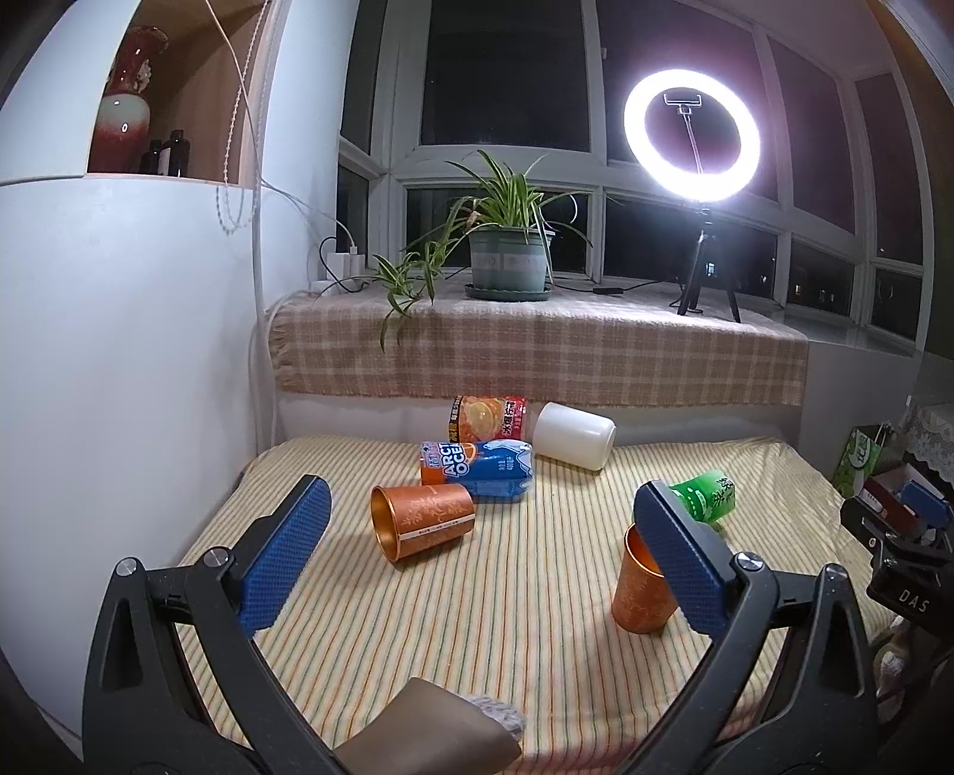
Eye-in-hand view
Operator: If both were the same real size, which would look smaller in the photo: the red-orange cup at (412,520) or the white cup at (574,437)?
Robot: the white cup
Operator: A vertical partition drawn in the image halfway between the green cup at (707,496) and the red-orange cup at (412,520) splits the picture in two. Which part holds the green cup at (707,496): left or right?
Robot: right
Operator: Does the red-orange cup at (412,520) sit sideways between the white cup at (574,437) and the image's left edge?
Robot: yes
